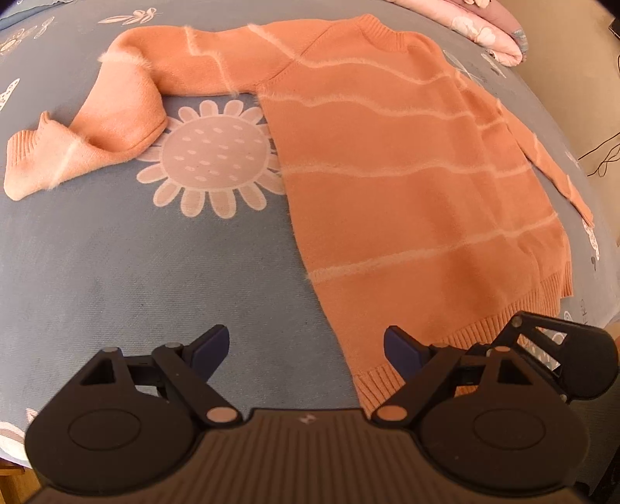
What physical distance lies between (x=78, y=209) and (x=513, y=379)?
28.2 centimetres

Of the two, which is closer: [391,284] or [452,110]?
[391,284]

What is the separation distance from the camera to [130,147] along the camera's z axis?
0.19m

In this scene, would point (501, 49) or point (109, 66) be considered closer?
point (109, 66)

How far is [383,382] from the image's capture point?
0.656 feet

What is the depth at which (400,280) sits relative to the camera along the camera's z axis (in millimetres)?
229

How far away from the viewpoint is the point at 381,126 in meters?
0.28

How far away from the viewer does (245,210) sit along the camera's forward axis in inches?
8.56

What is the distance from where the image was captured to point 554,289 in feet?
0.94

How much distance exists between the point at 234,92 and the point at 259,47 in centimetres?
7.4

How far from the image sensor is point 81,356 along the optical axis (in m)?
0.15

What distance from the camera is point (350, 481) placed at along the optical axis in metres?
0.04

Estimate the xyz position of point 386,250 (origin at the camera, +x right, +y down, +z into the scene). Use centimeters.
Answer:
(6.4, -1.0, 23.4)

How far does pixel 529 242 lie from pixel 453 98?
226mm

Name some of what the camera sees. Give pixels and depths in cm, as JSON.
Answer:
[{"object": "orange sweater", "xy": [407, 186], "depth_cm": 26.2}, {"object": "flower-printed bedspread", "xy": [135, 279], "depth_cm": 18.0}]

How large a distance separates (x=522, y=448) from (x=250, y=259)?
0.19 m

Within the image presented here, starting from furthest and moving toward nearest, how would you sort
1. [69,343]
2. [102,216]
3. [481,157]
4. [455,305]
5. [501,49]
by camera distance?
[501,49] > [481,157] > [455,305] > [102,216] > [69,343]

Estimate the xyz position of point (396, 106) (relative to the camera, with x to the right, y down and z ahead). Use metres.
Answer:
(0.105, -0.184, 0.299)
